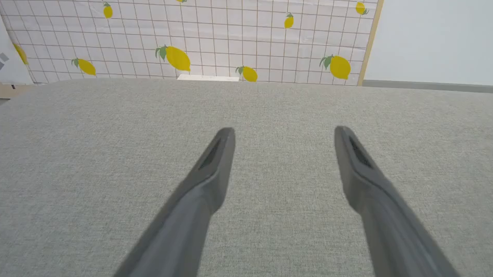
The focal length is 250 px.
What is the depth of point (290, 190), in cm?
22.6
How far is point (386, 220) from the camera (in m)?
0.065
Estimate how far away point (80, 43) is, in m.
0.873
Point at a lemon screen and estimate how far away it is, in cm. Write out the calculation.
Pixel: (202, 17)
Edge pixels: (0, 12), (375, 12)
Size in the image = 375 − 0 = 375 px
Actual size ≈ 126.6 cm
Depth = focal length × actual size ÷ size in the image = 250 × 126.6 ÷ 375 = 84.4 cm
